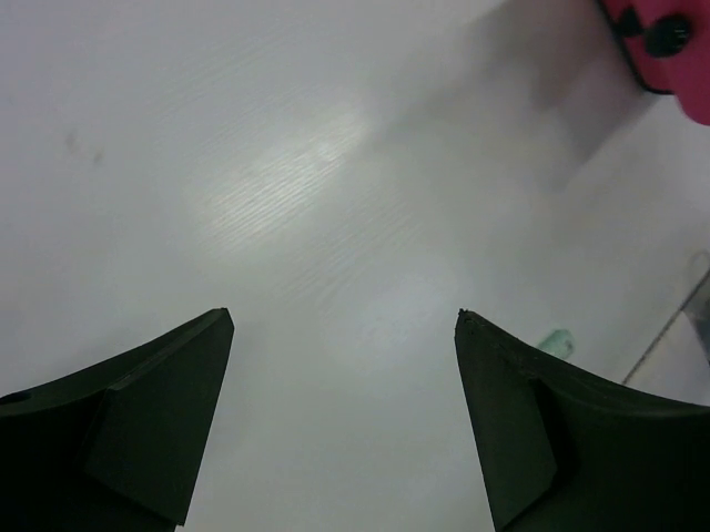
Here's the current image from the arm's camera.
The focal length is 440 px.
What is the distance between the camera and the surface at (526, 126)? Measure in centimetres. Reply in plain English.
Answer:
From the viewpoint of this photo, the surface at (526, 126) is 42.1 centimetres away.
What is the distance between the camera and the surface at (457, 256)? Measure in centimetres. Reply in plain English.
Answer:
From the viewpoint of this photo, the surface at (457, 256) is 38.7 centimetres away.
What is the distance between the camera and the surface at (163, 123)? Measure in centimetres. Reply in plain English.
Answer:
From the viewpoint of this photo, the surface at (163, 123) is 28.8 centimetres away.
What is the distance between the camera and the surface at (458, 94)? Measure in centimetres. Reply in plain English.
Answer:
From the viewpoint of this photo, the surface at (458, 94) is 38.8 centimetres away.
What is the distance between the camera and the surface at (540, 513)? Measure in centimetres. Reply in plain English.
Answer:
From the viewpoint of this photo, the surface at (540, 513) is 8.2 centimetres away.
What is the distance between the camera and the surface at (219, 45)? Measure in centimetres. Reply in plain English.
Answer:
From the viewpoint of this photo, the surface at (219, 45) is 30.2 centimetres away.
